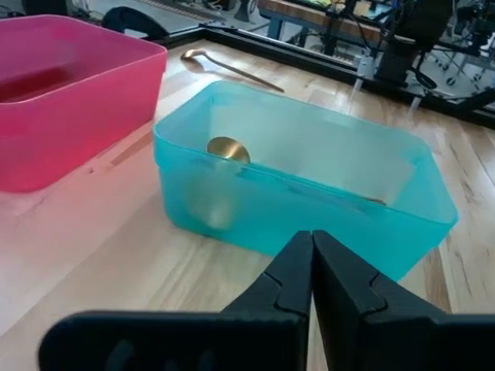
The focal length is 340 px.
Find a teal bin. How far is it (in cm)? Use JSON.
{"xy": [335, 161], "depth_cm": 30.6}
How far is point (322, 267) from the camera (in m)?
0.08
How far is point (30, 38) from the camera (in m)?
0.31
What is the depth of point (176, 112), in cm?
21.7
